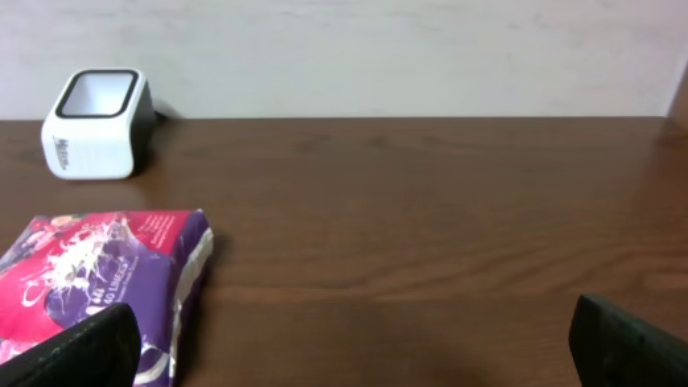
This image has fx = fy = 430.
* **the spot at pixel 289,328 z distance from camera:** 0.299 m.
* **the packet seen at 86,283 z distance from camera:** 0.245 m.
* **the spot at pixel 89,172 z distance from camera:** 0.444 m.
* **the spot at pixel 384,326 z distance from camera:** 0.302 m.
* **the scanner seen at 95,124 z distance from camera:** 0.427 m.
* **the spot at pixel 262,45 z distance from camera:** 0.541 m.
